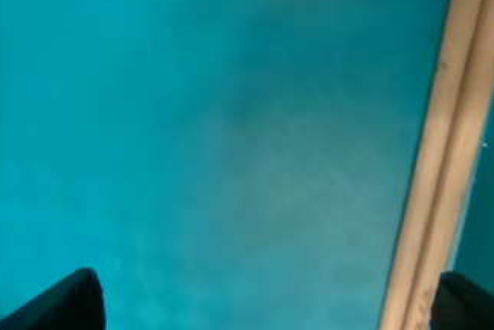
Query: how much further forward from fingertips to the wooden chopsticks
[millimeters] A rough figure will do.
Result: 45 mm.
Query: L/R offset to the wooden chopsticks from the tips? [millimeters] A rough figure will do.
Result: Right by 52 mm.
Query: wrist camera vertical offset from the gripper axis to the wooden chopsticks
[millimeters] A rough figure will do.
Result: Up by 21 mm.
